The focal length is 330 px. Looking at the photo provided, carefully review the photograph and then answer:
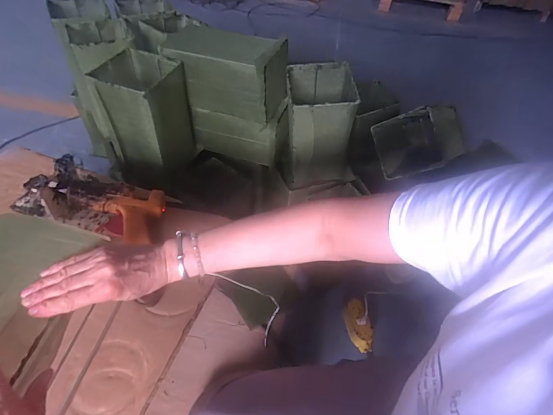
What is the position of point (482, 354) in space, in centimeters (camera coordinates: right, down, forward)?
(15.2, 10.9, 24.5)

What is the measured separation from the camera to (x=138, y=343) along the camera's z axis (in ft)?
1.557

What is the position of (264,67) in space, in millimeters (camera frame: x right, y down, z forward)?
(-24, -274, 648)

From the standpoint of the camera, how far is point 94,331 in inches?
18.93

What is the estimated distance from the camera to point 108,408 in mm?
421

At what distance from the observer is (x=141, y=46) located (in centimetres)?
78.6

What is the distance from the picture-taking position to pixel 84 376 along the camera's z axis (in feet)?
1.450

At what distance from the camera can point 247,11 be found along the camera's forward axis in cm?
228.3

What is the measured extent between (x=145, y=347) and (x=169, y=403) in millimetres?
334

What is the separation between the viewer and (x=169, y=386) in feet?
2.424

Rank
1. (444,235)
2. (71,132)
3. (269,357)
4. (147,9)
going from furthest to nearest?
(71,132) > (147,9) > (269,357) > (444,235)

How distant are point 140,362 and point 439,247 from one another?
1.355 ft

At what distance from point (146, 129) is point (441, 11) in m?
2.459

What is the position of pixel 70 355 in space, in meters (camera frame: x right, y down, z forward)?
(-0.282, 0.204, 0.455)

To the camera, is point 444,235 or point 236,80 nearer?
point 444,235

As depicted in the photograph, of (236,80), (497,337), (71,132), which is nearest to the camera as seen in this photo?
(497,337)

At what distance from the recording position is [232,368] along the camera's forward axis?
0.772m

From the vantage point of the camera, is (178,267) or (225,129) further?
(225,129)

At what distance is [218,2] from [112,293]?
2.500 m

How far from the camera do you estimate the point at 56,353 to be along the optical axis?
1.487 feet

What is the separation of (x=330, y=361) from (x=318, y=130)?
1.831ft

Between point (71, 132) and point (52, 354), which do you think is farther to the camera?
point (71, 132)

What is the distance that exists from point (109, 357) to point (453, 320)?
1.428ft
